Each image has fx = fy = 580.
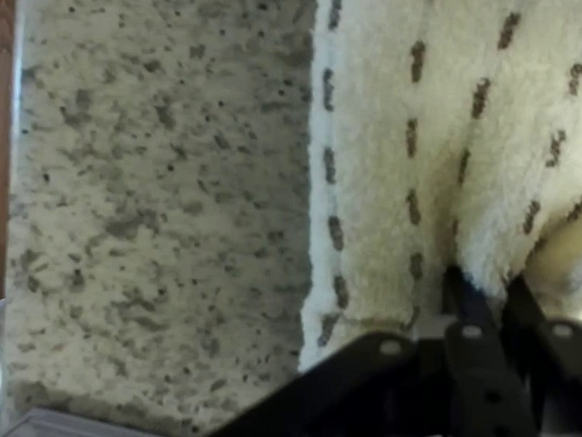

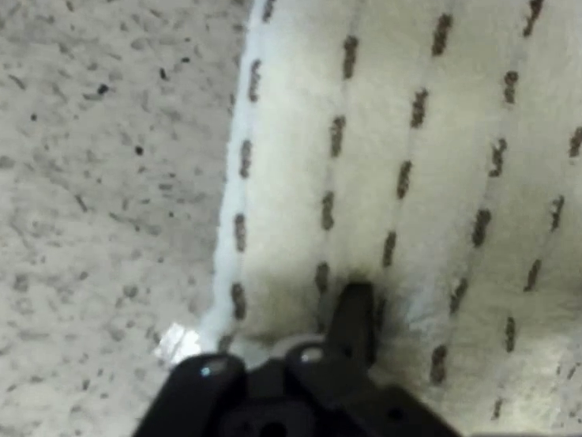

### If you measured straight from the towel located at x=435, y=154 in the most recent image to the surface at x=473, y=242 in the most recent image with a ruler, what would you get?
26 millimeters.

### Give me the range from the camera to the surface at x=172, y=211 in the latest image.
174 millimeters.

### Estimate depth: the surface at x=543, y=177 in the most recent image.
145 millimeters.

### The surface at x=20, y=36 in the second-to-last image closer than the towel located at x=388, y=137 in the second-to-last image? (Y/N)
N.

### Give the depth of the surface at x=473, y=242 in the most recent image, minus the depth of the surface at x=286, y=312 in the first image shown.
-34 millimeters.

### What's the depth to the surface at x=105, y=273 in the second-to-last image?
191 millimeters.

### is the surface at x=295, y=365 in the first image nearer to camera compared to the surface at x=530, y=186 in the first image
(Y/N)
N.

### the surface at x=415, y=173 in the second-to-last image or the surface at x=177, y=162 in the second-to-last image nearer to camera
The surface at x=415, y=173 in the second-to-last image.

